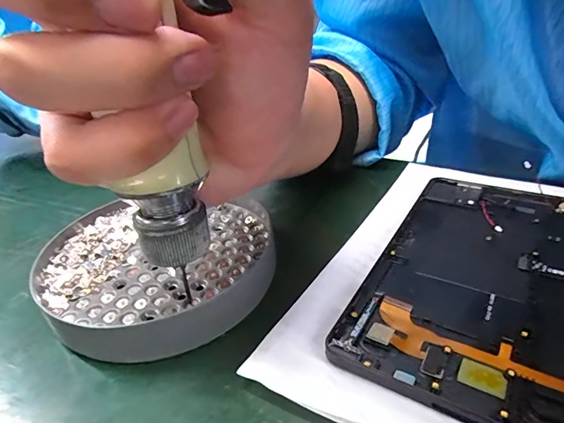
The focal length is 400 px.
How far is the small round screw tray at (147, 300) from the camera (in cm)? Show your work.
Endpoints: (29, 280), (273, 277)
Real size ≈ 12.2 cm
Size in the image = √((273 - 29)² + (280 - 277)²) = 244 px
Distance from the camera = focal length × real size / size in the image = 400 × 12.2 / 244 = 20.0 cm
